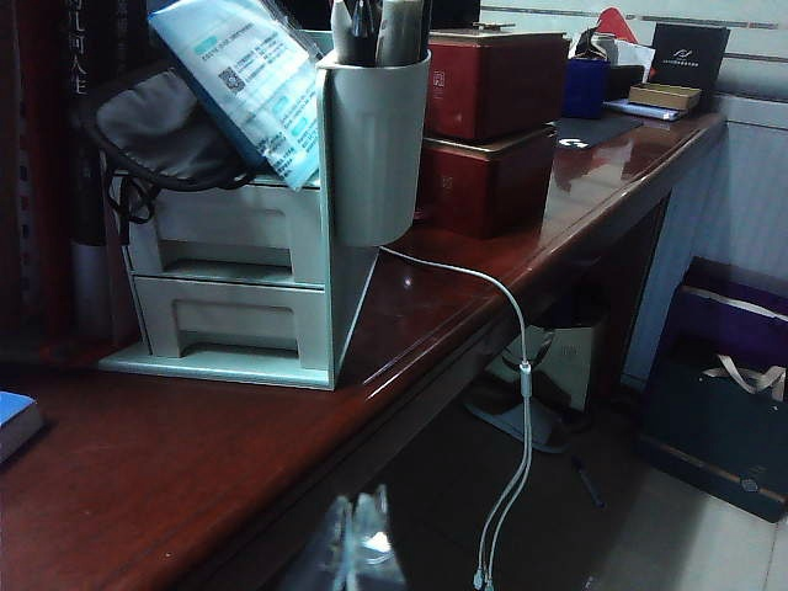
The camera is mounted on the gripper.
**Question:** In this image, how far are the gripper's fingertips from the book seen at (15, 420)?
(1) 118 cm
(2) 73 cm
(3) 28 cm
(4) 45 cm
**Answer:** 3

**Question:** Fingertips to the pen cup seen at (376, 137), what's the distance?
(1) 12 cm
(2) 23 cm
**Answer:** 2

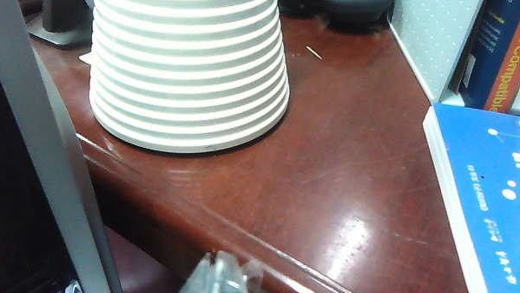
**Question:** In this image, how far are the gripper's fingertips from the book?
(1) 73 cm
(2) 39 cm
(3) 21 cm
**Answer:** 3

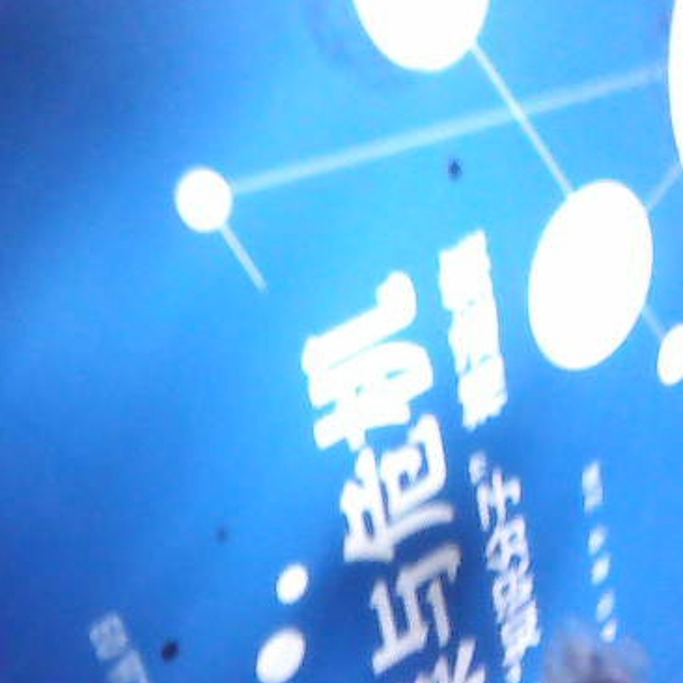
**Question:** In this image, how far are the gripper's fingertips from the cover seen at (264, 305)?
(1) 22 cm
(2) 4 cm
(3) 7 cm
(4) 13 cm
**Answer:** 2

